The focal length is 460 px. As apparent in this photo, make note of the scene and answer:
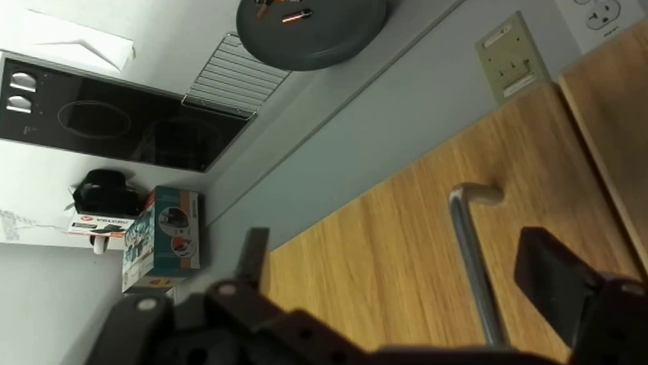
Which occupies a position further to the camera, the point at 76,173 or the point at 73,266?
the point at 73,266

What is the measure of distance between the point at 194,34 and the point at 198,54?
52mm

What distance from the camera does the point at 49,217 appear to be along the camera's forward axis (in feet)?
4.57

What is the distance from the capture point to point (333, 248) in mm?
281

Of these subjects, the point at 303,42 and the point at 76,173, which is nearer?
the point at 303,42

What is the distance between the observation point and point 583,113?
0.578ft

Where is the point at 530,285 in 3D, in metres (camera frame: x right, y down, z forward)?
(0.067, 0.034, 0.153)

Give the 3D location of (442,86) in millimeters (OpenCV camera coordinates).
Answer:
(181, -146, 715)

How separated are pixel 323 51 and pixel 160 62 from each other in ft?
1.00

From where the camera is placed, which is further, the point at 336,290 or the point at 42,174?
the point at 42,174

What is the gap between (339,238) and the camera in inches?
10.94

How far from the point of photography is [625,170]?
0.16 meters

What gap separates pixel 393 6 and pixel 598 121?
2.283 feet

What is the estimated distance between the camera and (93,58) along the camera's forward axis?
815 mm

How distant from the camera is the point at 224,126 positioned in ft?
3.52

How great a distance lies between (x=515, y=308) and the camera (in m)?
0.18

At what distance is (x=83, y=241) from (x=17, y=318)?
315 millimetres

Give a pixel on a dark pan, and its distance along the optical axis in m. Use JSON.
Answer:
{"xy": [318, 22], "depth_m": 0.812}
